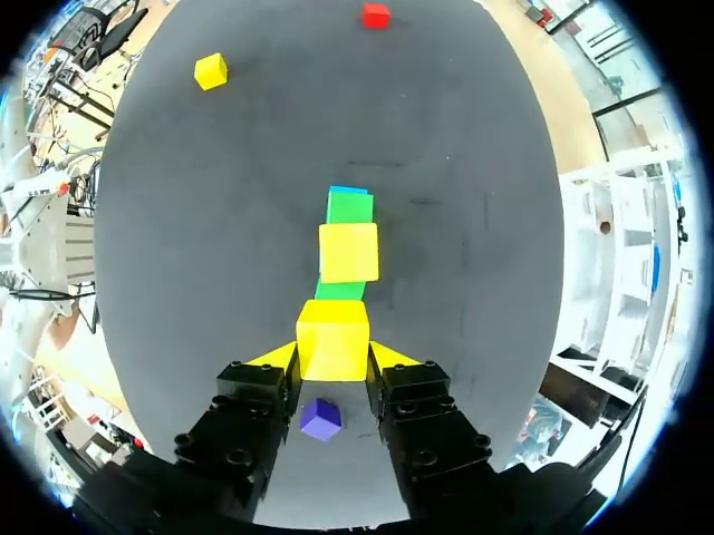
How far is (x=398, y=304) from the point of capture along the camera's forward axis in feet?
0.70

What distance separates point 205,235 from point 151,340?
152 mm

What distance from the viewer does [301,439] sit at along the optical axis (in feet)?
0.71

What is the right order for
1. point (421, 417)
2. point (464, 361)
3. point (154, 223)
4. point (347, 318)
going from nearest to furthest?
point (421, 417), point (347, 318), point (154, 223), point (464, 361)

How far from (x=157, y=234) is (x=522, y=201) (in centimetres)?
41.7

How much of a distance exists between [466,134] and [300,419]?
0.37 meters

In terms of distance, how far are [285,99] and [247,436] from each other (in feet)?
0.85

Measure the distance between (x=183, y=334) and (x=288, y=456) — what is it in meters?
0.20

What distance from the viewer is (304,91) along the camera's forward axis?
0.20 meters

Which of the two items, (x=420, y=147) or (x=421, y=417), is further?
(x=420, y=147)

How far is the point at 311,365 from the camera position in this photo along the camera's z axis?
0.09 meters

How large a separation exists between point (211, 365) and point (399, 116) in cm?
32.5

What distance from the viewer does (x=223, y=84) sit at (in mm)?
187

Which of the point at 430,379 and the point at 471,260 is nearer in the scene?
the point at 430,379

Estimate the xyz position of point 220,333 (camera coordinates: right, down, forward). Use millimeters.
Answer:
(-121, 73, 204)

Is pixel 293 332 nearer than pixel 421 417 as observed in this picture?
No

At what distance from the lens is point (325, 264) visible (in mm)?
119

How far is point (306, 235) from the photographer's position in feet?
0.67

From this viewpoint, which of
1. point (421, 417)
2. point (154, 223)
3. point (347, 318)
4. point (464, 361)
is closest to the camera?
point (421, 417)

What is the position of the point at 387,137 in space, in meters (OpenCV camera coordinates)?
(0.044, -0.119, 0.204)

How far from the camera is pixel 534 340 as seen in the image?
232mm

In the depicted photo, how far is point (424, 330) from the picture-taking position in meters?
0.22

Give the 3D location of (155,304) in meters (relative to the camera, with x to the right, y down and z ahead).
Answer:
(-0.206, 0.050, 0.197)
